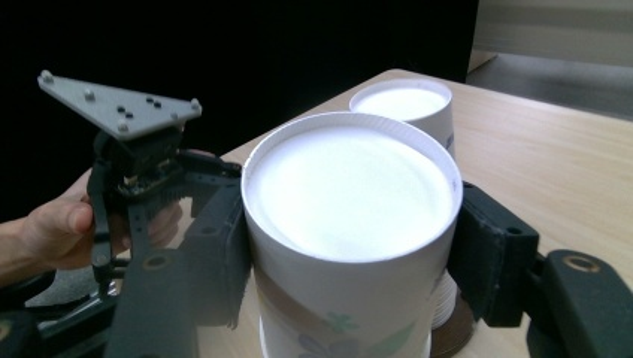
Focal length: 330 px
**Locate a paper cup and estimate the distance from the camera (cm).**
(351, 224), 7.6 cm

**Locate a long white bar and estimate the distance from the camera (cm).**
This photo doesn't show any long white bar.

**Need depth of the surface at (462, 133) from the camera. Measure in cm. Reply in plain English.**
Maybe 45.1 cm.

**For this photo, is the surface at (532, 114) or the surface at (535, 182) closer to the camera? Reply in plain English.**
Looks like the surface at (535, 182).

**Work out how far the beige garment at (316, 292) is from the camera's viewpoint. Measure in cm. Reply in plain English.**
I can't tell, because I don't see any beige garment.

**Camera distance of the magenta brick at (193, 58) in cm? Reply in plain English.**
I don't see the magenta brick anywhere in the frame.

